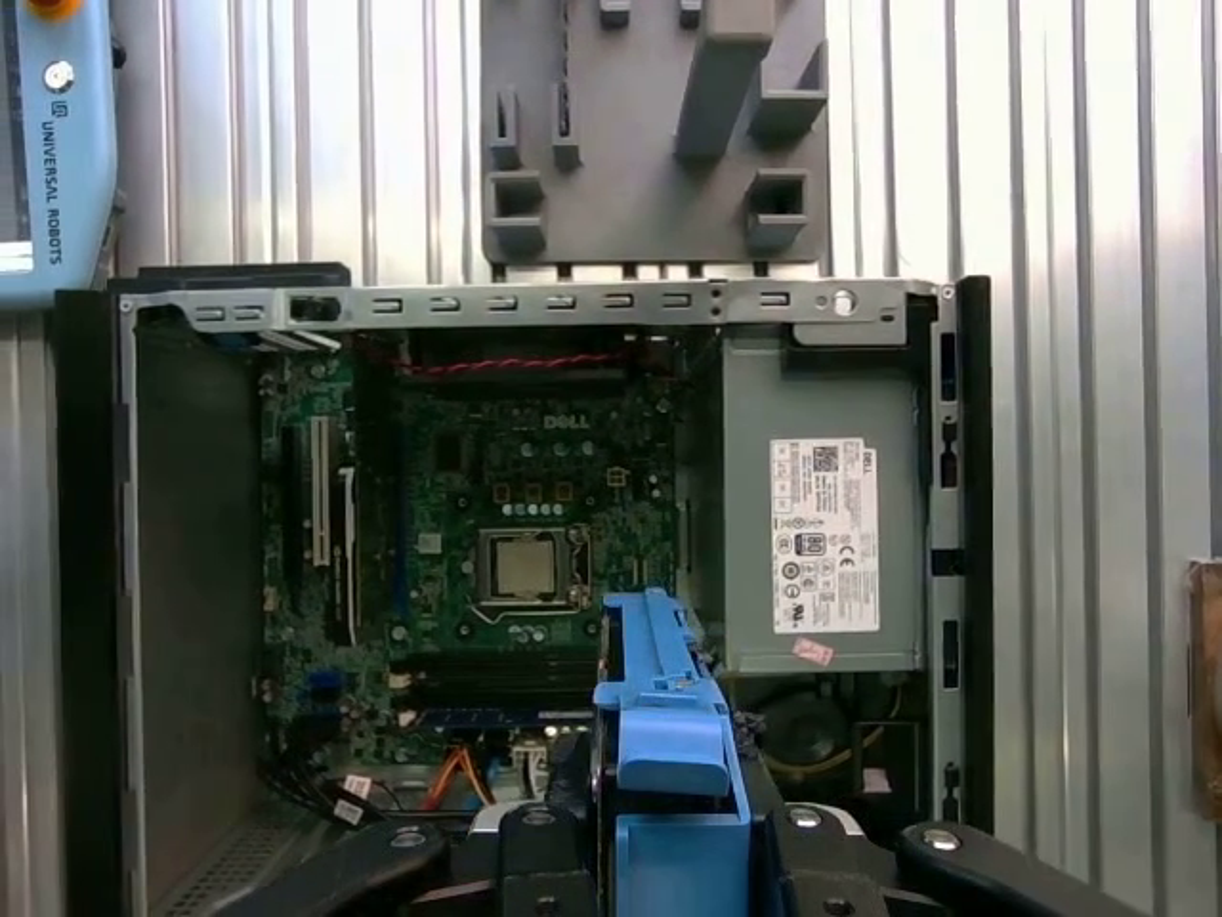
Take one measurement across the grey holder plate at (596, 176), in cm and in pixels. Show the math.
Actual span ≈ 20.4 cm
Edge pixels: (484, 131), (825, 131)
Span in pixels = 825 - 484 = 341 px
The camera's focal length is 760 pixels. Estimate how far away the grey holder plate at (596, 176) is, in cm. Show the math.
Distance from the camera = focal length * actual span / span in pixels = 760 * 20.4 / 341 = 45.5 cm
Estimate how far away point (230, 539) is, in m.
0.402
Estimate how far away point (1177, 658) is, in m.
0.456
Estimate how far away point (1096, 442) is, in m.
0.456
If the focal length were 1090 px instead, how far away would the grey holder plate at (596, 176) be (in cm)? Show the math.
Distance from the camera = focal length * actual span / span in pixels = 1090 * 20.4 / 341 = 65.2 cm
